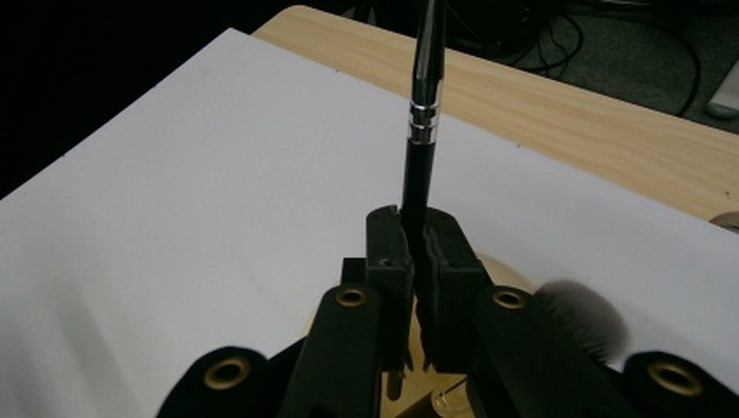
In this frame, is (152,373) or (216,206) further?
(216,206)

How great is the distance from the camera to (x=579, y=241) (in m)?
0.234

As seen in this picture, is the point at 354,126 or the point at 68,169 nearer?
the point at 354,126

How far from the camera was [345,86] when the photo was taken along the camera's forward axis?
0.370 meters

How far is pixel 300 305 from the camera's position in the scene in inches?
10.06

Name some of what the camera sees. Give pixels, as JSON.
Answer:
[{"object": "upright black brush handle", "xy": [422, 131]}]

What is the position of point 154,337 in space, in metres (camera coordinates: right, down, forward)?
(-0.154, 0.092, 0.271)

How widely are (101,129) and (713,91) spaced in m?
1.553

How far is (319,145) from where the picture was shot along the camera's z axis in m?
0.334

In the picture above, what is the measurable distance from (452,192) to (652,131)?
0.554 ft

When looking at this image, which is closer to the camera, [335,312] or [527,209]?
[335,312]

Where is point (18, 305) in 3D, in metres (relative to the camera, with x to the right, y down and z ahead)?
(-0.296, 0.082, 0.319)

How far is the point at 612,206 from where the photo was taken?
0.790ft

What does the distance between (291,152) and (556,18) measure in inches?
61.60

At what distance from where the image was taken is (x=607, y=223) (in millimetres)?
236

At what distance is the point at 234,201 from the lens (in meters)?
0.323

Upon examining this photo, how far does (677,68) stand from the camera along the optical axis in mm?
1220

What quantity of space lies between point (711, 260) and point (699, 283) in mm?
17
